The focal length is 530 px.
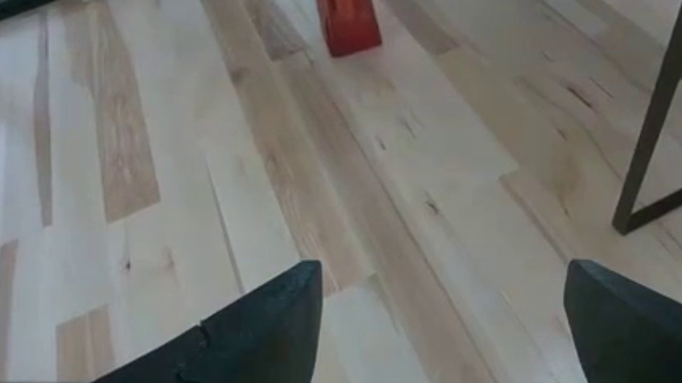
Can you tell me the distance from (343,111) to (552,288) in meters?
0.233

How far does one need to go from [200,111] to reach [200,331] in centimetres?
45.5

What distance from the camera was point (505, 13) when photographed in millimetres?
494

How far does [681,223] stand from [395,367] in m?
0.210

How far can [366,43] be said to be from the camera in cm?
50.2

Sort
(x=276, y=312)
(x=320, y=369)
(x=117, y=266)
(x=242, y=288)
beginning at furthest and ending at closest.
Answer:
(x=117, y=266)
(x=242, y=288)
(x=320, y=369)
(x=276, y=312)

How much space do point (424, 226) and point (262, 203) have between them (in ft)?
0.428

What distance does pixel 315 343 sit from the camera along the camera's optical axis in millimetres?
101

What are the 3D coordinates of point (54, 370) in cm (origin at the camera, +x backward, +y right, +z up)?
(-37.4, -19.1, -12.1)

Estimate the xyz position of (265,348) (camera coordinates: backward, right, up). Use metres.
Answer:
(-0.074, -0.010, -0.022)

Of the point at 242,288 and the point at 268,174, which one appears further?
the point at 268,174

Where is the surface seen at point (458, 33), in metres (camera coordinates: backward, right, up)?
(-0.491, 0.112, 0.150)

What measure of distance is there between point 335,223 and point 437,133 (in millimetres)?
112

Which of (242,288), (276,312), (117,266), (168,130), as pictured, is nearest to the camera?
(276,312)

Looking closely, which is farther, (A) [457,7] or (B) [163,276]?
(A) [457,7]

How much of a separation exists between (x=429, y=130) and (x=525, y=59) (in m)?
0.115

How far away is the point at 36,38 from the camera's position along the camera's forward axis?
65.3 centimetres

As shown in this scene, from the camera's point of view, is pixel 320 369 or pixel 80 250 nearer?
pixel 320 369

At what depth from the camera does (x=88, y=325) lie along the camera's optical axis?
0.390 m

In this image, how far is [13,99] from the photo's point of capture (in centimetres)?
58.5

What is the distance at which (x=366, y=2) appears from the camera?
1.580 ft

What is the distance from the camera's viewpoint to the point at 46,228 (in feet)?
1.503

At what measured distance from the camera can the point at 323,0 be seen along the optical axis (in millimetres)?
481
